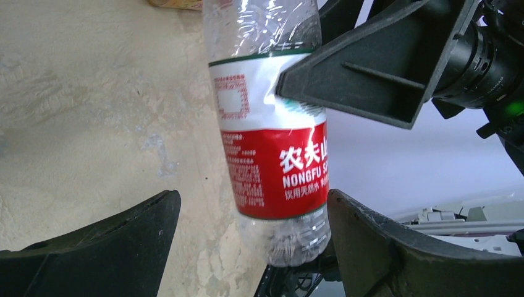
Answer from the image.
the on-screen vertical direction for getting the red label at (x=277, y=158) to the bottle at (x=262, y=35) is up
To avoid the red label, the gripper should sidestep left.
